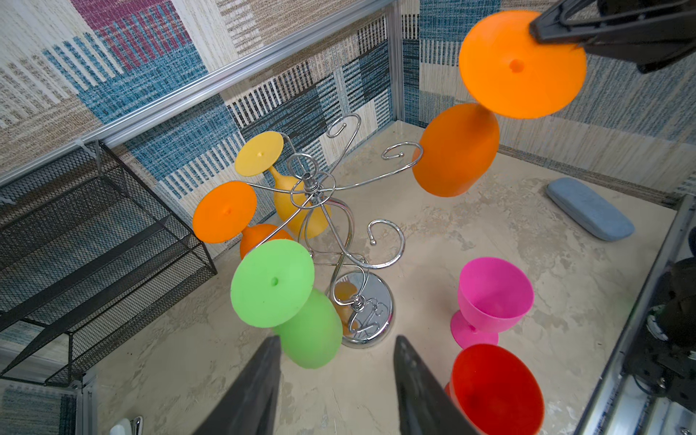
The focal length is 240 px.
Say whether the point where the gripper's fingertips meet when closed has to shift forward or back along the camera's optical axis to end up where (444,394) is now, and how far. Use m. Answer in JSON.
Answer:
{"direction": "back", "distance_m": 0.026}

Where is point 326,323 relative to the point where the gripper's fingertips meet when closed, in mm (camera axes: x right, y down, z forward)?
(-8, 72, 189)

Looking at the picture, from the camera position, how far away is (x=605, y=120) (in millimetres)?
530

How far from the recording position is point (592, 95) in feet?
1.716

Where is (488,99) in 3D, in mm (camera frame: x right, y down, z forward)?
(99, -66, 156)

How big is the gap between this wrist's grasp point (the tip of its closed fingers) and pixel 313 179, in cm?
20.1

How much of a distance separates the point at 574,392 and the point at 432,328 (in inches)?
7.88

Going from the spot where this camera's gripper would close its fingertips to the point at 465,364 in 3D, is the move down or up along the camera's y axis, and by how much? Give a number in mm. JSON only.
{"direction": "down", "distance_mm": 127}

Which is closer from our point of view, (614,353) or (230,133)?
(614,353)

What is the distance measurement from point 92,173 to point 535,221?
88.4cm

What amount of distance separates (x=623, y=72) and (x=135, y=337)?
3.903 ft

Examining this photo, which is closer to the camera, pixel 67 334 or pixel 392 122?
pixel 67 334

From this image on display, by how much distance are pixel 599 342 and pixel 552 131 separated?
0.464 meters

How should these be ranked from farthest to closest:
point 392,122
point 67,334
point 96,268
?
point 392,122 > point 67,334 > point 96,268

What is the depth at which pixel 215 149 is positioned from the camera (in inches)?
23.78

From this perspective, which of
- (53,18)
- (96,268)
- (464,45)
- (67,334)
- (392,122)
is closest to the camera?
(464,45)

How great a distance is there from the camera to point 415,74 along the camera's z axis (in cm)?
81.9

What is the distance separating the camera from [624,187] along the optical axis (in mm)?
569

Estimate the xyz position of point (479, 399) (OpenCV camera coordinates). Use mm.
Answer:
(192, 233, 321)

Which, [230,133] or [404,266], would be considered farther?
[230,133]

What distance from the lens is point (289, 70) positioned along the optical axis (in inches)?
24.97

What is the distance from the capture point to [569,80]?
0.149 m

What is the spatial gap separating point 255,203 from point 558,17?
28.1cm

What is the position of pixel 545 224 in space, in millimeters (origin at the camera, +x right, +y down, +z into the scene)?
(462, 29, 533)

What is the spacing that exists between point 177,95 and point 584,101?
0.848 metres

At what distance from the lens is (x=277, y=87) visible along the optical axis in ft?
2.080

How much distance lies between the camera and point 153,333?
595 millimetres
